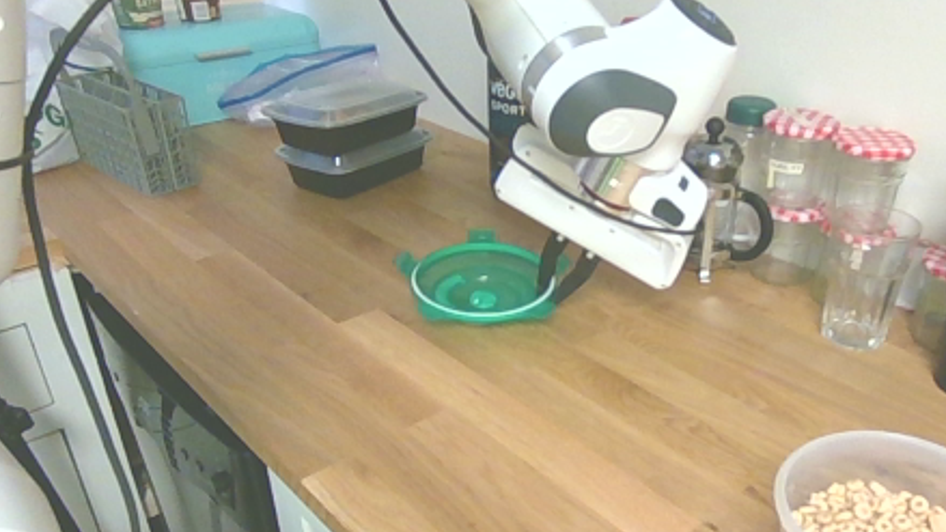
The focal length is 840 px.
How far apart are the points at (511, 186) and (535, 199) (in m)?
0.026
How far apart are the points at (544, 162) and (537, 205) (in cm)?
4.8
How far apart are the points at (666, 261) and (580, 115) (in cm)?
21.6
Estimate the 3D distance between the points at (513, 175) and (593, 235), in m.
0.096
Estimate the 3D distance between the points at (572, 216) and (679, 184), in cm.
10.9
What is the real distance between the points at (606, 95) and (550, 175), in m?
0.180
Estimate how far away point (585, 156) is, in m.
0.664
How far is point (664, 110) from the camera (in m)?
0.659
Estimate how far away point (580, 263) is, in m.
0.849
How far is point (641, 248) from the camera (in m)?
0.806
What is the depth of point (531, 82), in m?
0.651
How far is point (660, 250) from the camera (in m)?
0.800
